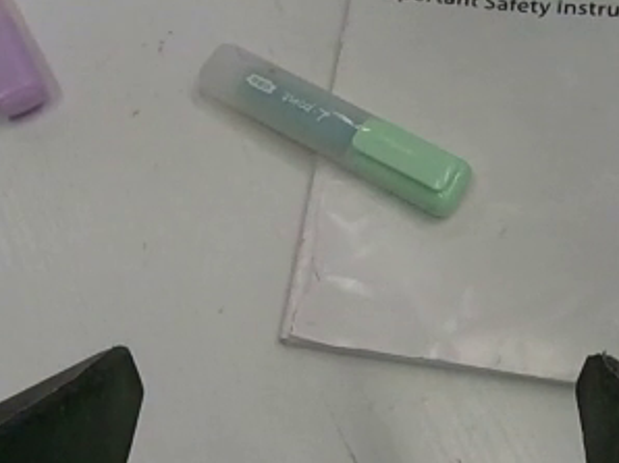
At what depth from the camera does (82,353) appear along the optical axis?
312 mm

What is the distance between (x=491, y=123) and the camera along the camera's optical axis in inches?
12.85

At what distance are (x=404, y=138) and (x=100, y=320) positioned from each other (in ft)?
0.44

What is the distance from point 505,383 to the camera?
0.29 m

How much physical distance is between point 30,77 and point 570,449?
25.7 cm

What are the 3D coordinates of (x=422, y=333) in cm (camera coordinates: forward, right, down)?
(29.6, 4.2, 3.7)

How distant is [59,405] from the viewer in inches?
4.70

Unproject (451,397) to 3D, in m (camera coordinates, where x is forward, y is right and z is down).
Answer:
(0.291, 0.052, 0.061)

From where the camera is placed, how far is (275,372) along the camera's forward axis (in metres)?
0.30

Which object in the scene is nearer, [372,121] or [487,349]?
[487,349]

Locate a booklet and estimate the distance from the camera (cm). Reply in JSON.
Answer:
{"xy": [557, 86], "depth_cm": 32.8}

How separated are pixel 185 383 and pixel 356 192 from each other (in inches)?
3.85

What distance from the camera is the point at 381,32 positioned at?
351 millimetres

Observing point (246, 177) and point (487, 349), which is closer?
point (487, 349)

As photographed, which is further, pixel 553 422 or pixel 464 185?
pixel 464 185

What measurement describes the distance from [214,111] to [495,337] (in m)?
0.15

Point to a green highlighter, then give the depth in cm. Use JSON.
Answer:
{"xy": [339, 133], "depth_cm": 31.6}

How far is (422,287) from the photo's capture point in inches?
11.93

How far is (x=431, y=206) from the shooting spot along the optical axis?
304 millimetres
